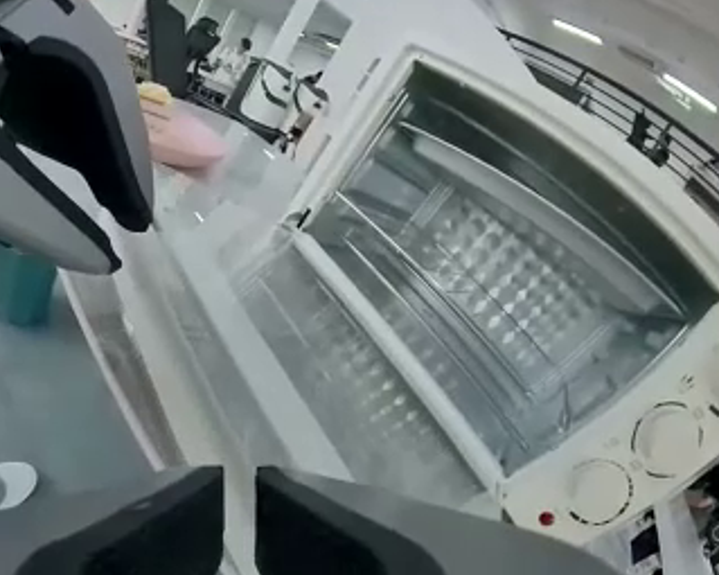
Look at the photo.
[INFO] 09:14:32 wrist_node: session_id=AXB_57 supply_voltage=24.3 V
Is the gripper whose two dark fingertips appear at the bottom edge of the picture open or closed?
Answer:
The gripper is slightly open, with a narrow gap between its fingertips.
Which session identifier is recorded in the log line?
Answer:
AXB_57
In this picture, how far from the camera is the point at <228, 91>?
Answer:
Roughly 451.7 cm.
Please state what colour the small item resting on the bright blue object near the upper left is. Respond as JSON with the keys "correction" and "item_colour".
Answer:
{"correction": "The object near the upper left is pink, not bright blue.", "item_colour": "yellow"}
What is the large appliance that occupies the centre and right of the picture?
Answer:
A white toaster oven
